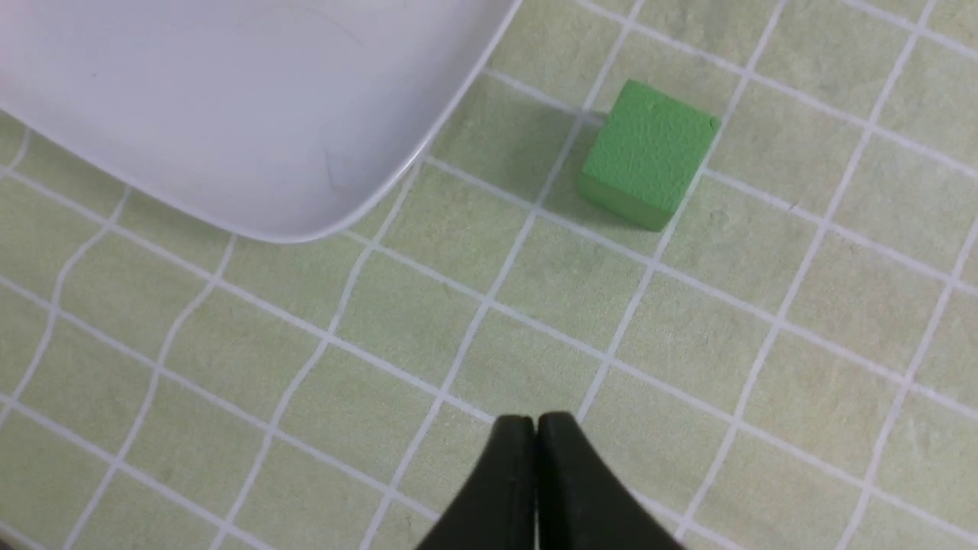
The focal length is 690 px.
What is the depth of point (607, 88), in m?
0.27
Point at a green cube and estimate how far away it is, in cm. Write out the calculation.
Position in the image: (657, 134)
Opposite edges: (617, 214), (674, 99)
Apparent span = sqrt((674 - 617)^2 + (214 - 99)^2) = 128 px
Real span ≈ 4.3 cm
Depth = focal length * real span / apparent span = 690 * 4.3 / 128 = 23.2 cm
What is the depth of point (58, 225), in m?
0.27
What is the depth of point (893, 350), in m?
0.25
